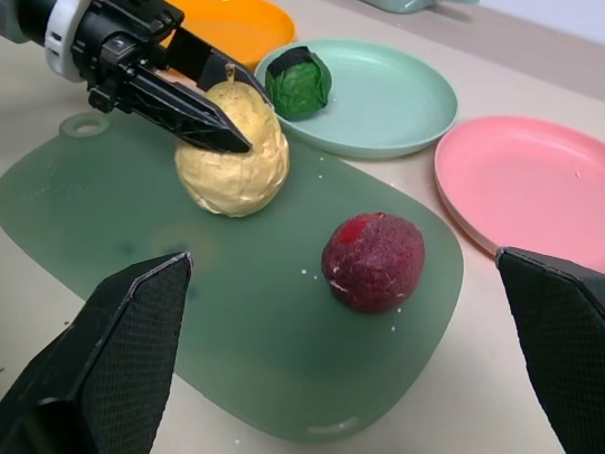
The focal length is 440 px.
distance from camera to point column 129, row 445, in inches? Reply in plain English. Seen from the camera, point column 129, row 445 lies at a depth of 2.7 inches.
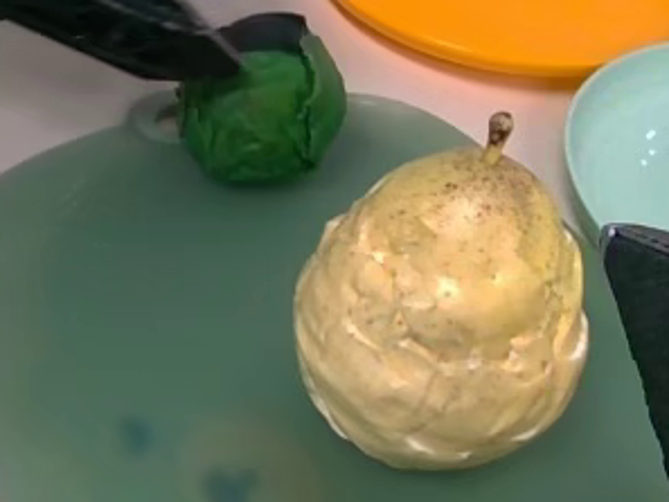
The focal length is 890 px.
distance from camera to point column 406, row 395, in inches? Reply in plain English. Seen from the camera, point column 406, row 395 lies at a depth of 8.2 inches.
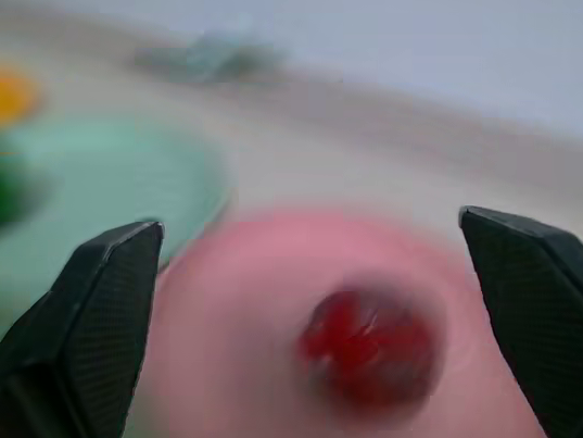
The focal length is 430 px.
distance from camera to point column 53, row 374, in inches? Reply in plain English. Seen from the camera, point column 53, row 374 lies at a depth of 2.2 inches.
